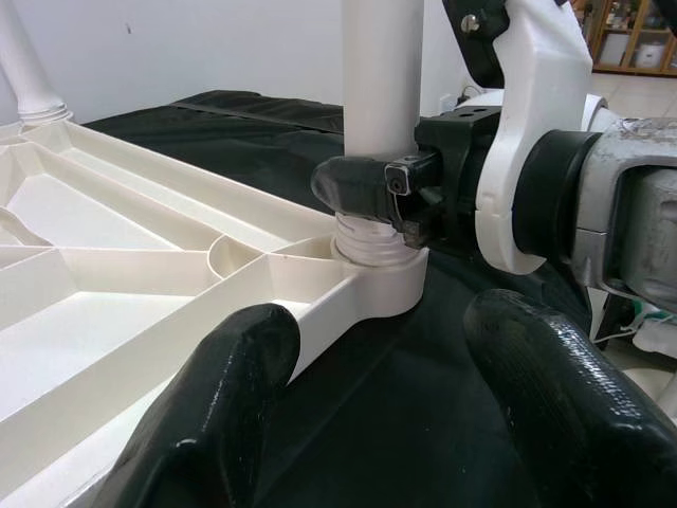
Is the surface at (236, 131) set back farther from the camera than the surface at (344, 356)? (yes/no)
yes
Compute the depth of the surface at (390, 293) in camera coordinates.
22.3 cm
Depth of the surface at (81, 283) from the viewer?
24.0 cm
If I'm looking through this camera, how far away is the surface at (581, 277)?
14.2 cm
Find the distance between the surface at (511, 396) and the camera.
8.0 cm
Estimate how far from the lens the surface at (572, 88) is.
14.6 cm
